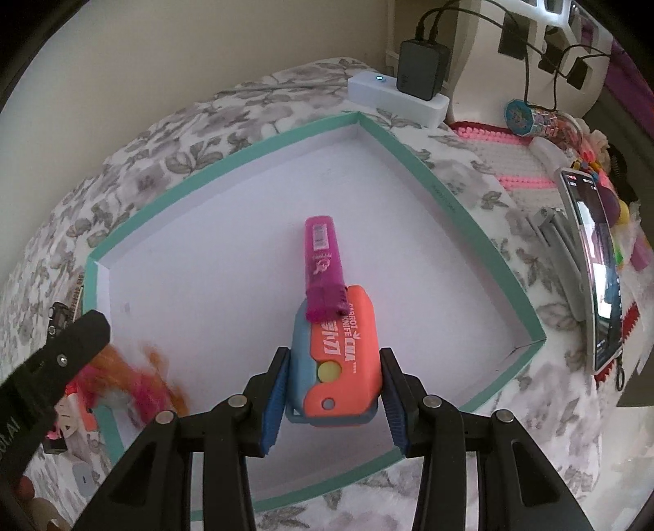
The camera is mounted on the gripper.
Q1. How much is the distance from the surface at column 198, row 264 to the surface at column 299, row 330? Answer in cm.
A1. 10.8

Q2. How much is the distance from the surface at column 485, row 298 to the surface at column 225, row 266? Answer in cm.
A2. 18.1

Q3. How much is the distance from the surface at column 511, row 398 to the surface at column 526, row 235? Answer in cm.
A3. 13.2

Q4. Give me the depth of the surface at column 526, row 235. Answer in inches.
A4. 6.4

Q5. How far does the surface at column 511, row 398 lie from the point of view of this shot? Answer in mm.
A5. 123

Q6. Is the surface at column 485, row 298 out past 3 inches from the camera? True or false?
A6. True

